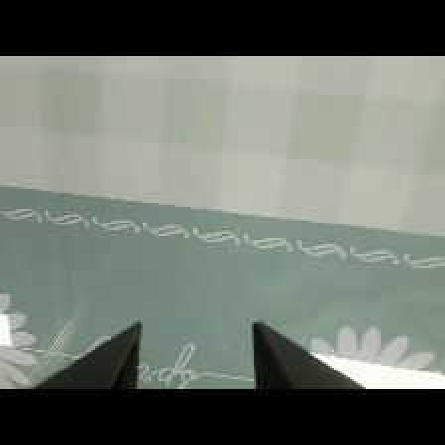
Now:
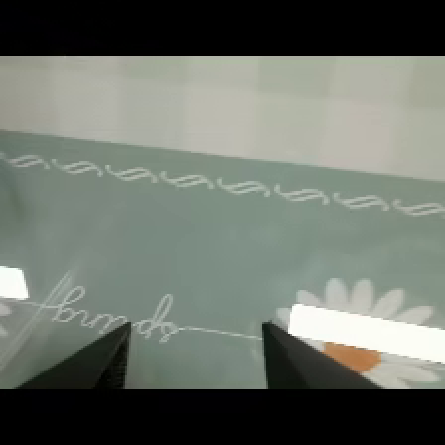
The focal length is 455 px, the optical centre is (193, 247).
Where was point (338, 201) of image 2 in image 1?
[353, 256]
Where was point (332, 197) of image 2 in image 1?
[348, 252]
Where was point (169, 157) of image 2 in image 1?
[197, 216]
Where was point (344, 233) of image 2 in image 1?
[356, 285]
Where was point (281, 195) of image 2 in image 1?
[298, 250]
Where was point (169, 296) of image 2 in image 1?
[191, 346]
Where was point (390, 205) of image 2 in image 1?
[400, 260]
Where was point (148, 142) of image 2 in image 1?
[177, 201]
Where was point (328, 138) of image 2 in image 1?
[342, 200]
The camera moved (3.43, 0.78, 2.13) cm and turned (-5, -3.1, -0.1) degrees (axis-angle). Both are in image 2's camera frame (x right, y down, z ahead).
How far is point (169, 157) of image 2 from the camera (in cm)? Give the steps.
Same point in image 1: (197, 216)
Lens distortion: small
With the camera's turn undone = (197, 216) rotated by (5, 3.1, 0.1) degrees = (222, 176)
Disparity in x = 222 - 169 = 53 px
Pixels from centre = 222 - 193 = 29 px
Depth = (focal length × move right - pixels from centre × move ahead) / disparity = (455 × 3.43 - 29 × 2.13) / 53 = (1560.65 - 61.77) / 53 = 1498.88 / 53 = 28.3 cm
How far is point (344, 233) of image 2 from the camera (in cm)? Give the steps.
Same point in image 1: (356, 285)
Lens distortion: small
With the camera's turn undone = (356, 285) rotated by (5, 3.1, 0.1) degrees = (384, 246)
Disparity in x = 384 - 344 = 40 px
Pixels from centre = 384 - 193 = 191 px
Depth = (focal length × move right - pixels from centre × move ahead) / disparity = (455 × 3.43 - 191 × 2.13) / 40 = (1560.65 - 406.83) / 40 = 1153.82 / 40 = 28.8 cm
